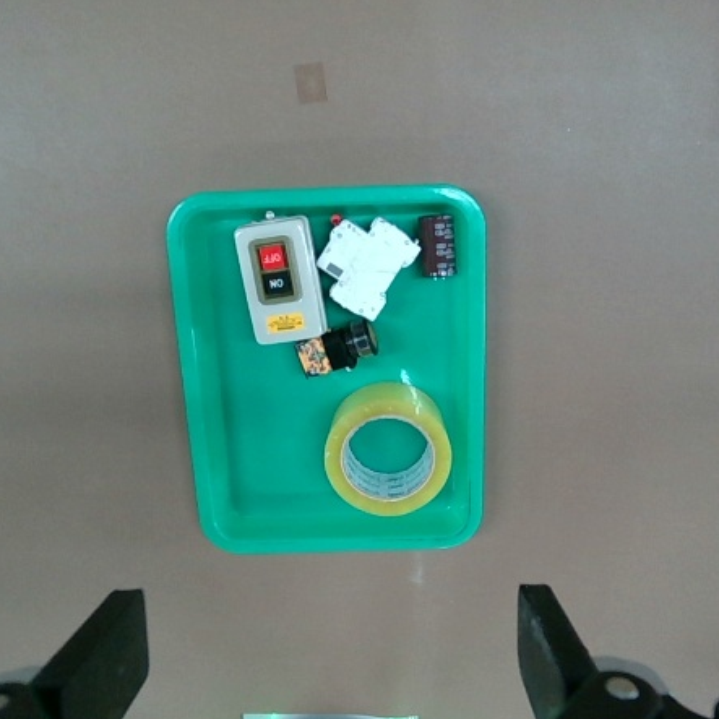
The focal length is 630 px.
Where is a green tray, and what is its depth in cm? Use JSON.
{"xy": [224, 453], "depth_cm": 59.2}
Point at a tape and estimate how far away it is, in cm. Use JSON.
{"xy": [390, 447], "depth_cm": 59.6}
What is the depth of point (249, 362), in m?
0.572
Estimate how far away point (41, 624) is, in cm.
65.2
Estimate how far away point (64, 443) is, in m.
0.597
